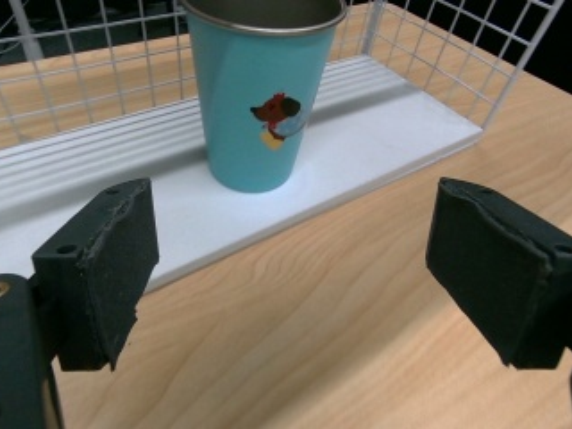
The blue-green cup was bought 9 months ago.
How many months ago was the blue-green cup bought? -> The blue-green cup was bought 9 months ago.
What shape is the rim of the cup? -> Round
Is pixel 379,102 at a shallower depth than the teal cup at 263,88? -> No.
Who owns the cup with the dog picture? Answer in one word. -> Unknown
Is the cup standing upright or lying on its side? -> Standing upright
